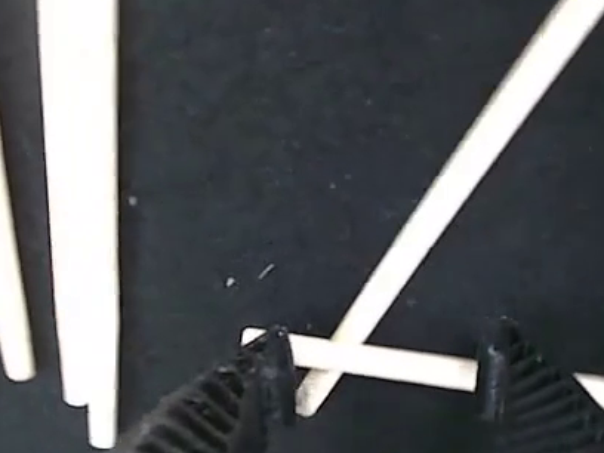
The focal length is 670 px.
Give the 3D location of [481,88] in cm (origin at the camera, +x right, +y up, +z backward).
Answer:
(3.3, 2.5, -12.4)

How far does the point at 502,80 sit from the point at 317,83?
3.4cm

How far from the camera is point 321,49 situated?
4.78 inches

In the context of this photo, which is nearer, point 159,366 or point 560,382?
point 560,382

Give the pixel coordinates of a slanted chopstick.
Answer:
[499, 110]

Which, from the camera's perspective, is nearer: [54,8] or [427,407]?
[54,8]

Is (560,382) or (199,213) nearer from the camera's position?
(560,382)

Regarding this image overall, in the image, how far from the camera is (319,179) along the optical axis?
0.129 metres

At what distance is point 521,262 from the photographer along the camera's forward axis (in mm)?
134

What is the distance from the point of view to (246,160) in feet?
0.418

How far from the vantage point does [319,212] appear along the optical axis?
5.15 inches

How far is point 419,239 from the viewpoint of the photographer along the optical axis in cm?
13.2

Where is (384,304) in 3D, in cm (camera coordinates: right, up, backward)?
(1.7, -1.6, -13.7)

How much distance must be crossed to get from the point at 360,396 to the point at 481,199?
0.050m

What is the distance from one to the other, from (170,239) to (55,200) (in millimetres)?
22

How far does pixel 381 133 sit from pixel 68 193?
0.194 ft

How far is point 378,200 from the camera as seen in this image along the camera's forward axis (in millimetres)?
130

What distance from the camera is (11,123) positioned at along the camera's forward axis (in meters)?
0.125
